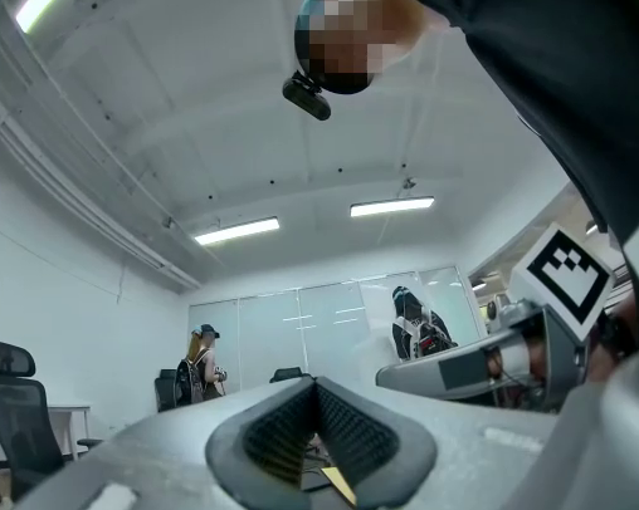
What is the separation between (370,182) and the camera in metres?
2.654

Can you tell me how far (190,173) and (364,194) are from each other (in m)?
2.532

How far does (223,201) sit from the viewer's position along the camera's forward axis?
8.690ft

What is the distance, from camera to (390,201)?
220.8 centimetres

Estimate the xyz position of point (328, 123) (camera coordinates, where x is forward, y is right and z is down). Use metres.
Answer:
(2.091, 0.129, -1.583)

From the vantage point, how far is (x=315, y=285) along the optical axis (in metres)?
2.966

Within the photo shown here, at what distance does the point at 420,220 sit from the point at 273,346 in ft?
11.306

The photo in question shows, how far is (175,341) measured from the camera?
246.9 cm

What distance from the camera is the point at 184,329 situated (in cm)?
265.8

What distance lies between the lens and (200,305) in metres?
2.863

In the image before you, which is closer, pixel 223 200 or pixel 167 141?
pixel 167 141

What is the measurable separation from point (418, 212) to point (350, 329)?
8.247 feet

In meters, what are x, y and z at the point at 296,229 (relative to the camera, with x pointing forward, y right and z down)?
(3.376, -0.411, -0.465)

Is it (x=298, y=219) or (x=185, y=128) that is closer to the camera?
(x=185, y=128)

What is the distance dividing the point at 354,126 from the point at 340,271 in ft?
6.863

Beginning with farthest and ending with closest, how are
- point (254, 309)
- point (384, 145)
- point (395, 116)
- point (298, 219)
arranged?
point (298, 219)
point (254, 309)
point (384, 145)
point (395, 116)

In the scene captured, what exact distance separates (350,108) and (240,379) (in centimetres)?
385.7

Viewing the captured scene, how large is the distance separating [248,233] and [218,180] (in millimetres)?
959

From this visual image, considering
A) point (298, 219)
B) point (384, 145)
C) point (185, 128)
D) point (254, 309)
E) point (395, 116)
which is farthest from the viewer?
point (298, 219)

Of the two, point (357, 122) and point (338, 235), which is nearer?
point (357, 122)

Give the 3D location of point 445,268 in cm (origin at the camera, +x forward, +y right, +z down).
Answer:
(301.4, 220.9, 18.4)

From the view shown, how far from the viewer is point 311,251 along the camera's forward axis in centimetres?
327.2

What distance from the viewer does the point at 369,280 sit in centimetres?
297.9
